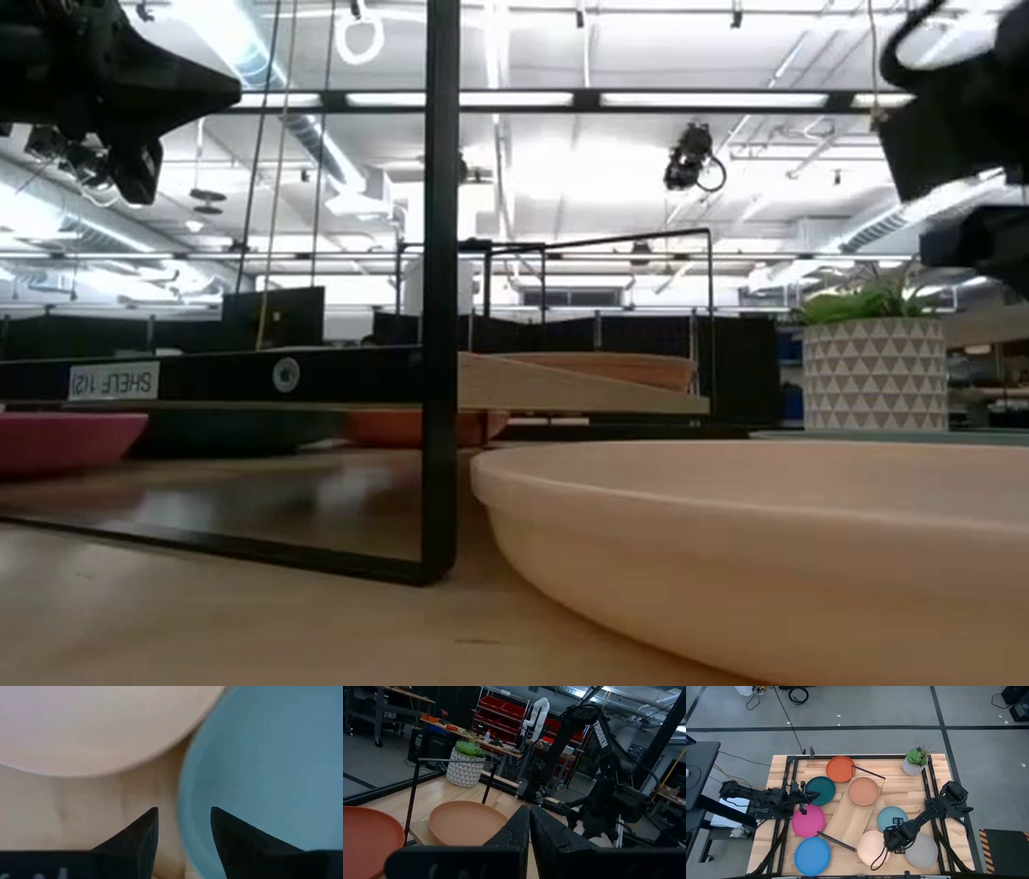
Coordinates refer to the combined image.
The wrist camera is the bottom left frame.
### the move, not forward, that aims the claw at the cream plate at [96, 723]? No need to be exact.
0.05 m left / 0.05 m up.

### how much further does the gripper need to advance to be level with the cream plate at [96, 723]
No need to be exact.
Approx. 0.01 m.

